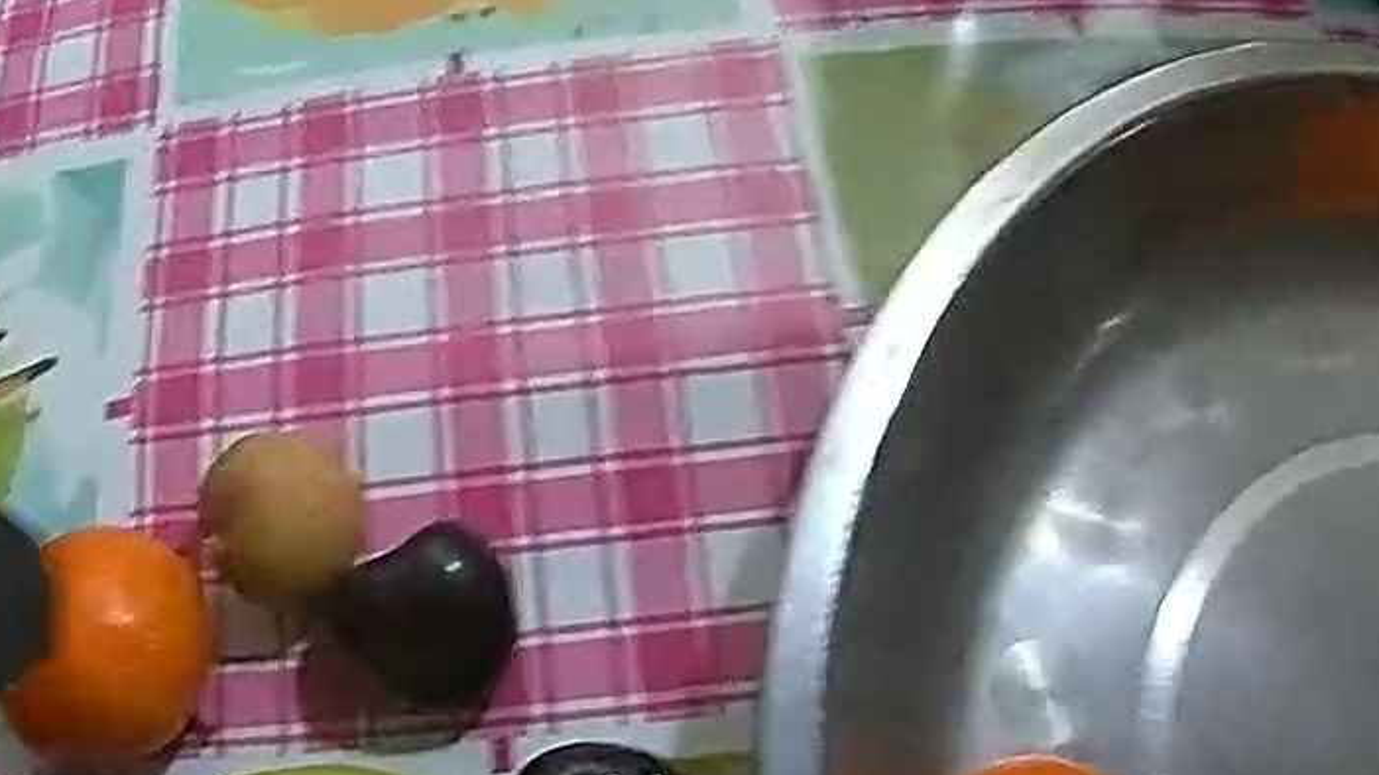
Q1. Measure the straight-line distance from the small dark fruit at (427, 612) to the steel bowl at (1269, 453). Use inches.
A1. Looks like 5.6 inches.

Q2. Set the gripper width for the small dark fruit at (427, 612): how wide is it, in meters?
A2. About 0.025 meters across.

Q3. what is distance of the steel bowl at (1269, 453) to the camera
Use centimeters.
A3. I'd estimate 17.9 centimeters.

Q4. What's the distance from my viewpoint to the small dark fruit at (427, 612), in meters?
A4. That's 0.168 meters.

